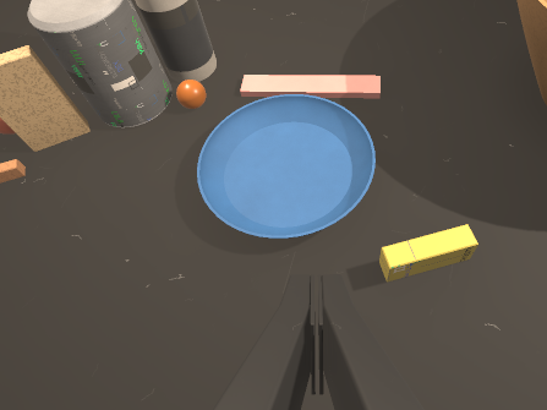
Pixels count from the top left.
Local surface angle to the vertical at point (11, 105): 0 degrees
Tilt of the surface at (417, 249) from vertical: 90 degrees
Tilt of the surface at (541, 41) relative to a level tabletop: 63 degrees
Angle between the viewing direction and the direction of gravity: 33 degrees
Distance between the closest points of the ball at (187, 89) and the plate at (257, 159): 4.1cm
